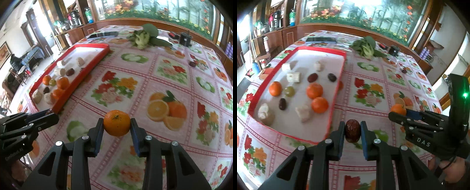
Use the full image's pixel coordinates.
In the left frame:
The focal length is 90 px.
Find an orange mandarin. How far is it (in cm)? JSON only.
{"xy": [116, 122], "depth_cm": 9.9}
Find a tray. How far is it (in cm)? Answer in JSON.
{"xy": [81, 79], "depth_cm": 21.3}
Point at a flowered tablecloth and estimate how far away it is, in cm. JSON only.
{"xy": [167, 70], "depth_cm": 20.1}
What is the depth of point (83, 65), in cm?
26.6
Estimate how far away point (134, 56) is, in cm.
24.8
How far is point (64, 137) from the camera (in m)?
0.149
